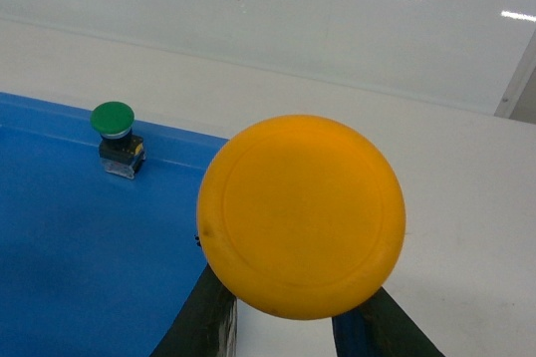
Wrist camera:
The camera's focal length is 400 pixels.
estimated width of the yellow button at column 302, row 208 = 3.7 cm
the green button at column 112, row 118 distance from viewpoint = 34.6 cm
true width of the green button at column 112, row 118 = 3.7 cm
